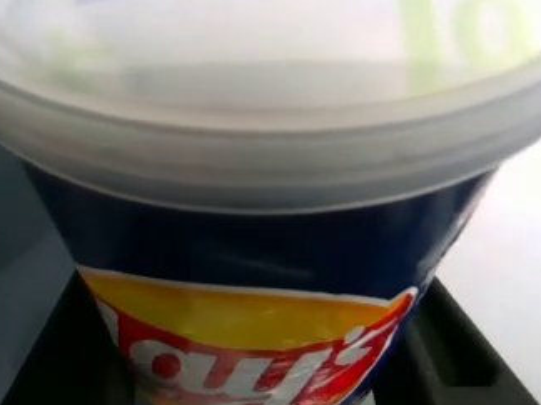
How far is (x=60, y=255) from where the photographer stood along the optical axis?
34.9 centimetres

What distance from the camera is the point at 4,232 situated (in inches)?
14.01

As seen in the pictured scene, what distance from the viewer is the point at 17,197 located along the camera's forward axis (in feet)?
1.238

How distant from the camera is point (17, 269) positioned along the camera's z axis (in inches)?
13.29

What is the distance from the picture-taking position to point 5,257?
13.48 inches

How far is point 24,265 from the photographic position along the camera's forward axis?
0.339 meters
